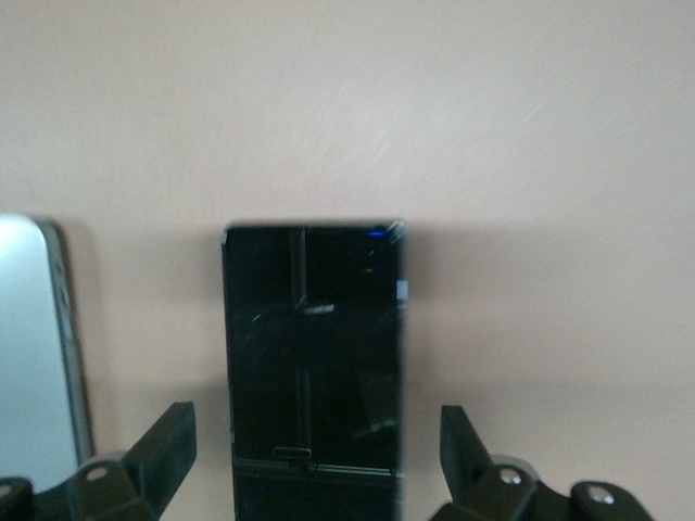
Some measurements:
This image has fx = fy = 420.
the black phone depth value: 16.2 cm
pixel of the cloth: no cloth in this image
